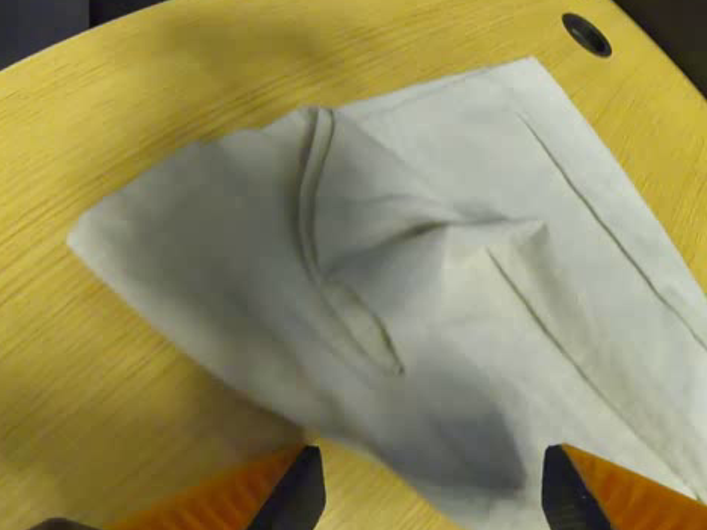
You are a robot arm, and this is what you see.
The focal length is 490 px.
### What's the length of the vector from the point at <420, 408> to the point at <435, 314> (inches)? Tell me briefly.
They're about 1.6 inches apart.

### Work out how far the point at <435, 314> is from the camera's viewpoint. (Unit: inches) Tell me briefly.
The point at <435, 314> sits about 6.9 inches away.

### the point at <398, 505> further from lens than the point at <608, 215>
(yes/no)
No.

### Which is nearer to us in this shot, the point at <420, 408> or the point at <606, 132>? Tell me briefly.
Should be the point at <420, 408>.

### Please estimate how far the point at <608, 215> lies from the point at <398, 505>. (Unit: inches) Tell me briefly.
About 8.0 inches, straight-line.

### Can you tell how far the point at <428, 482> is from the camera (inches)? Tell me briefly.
About 6.0 inches.

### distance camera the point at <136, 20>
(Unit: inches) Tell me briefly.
The depth is 6.9 inches.

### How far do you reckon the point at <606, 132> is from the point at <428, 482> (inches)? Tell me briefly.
Approximately 10.7 inches.

